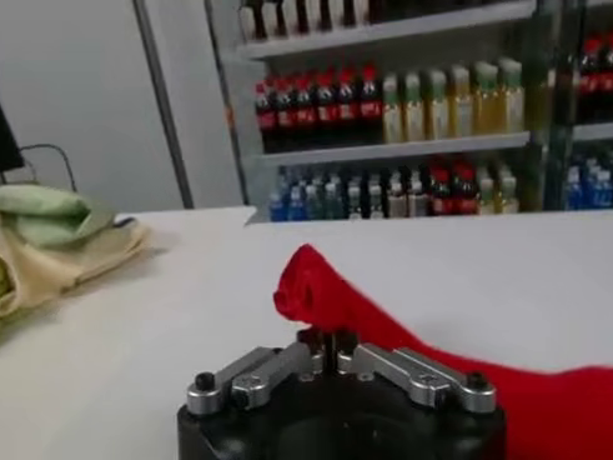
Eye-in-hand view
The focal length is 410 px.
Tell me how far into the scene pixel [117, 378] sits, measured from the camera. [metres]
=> approximately 0.392 metres
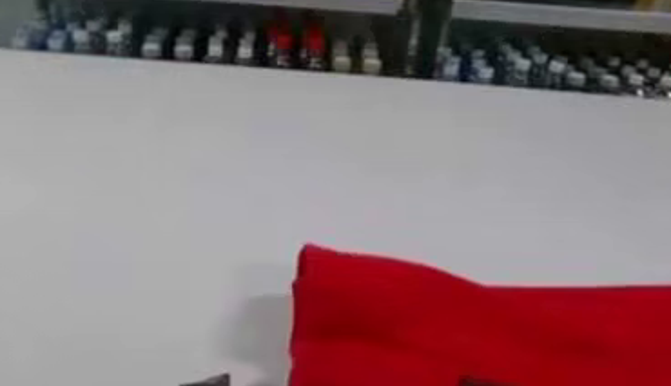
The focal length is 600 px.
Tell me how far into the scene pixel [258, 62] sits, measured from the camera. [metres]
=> approximately 1.403 metres
